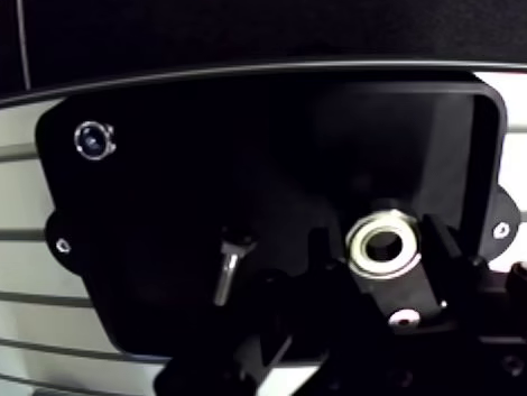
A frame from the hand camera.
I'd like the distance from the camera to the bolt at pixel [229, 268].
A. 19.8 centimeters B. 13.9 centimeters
A. 19.8 centimeters
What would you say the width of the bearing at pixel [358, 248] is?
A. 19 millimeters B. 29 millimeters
B. 29 millimeters
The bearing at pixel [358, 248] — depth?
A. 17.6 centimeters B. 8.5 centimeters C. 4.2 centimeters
A. 17.6 centimeters
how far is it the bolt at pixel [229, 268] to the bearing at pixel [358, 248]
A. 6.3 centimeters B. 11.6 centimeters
A. 6.3 centimeters
